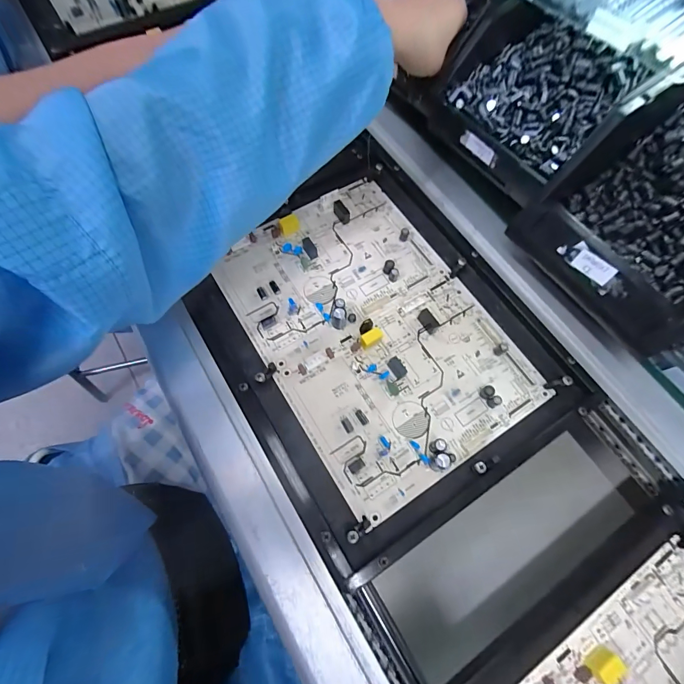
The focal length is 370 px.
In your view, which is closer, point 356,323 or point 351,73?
point 351,73

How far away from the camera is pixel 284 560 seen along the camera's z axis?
0.26 m

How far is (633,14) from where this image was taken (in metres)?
0.29

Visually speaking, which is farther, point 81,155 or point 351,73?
point 351,73

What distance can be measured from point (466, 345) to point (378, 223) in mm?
157

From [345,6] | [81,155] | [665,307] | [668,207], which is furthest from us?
[668,207]

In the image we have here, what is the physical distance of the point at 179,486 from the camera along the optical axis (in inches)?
17.87

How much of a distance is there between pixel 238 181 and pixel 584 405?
1.051 feet

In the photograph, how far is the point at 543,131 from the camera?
348mm

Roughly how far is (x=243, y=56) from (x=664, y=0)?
1.087 ft

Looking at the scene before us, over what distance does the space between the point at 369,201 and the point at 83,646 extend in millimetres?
416

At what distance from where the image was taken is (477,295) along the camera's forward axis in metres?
0.35

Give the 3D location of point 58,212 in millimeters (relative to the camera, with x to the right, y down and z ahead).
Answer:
(-144, -66, 187)

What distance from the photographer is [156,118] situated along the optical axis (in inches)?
8.28

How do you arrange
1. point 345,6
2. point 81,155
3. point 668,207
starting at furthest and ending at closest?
1. point 668,207
2. point 345,6
3. point 81,155

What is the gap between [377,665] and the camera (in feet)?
0.81

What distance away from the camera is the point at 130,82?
0.690 feet

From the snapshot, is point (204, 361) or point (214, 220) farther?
point (204, 361)

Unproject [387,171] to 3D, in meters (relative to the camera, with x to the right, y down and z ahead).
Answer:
(0.050, -0.184, 0.397)

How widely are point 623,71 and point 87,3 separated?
2.124 feet

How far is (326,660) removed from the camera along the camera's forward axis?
0.24 metres

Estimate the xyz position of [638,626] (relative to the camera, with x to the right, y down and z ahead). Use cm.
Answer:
(20.9, 20.1, 25.7)

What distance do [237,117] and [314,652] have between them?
1.136 ft
